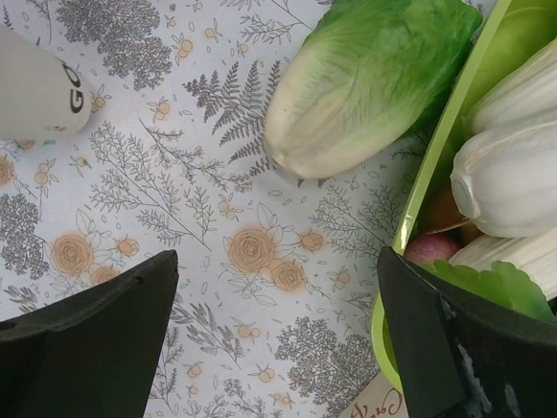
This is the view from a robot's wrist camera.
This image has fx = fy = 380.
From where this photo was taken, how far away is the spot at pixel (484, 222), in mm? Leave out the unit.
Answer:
224
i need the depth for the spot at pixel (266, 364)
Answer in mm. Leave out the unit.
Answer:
355
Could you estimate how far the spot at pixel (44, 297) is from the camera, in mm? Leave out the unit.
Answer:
361
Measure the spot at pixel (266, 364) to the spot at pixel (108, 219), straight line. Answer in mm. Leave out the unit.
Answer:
202
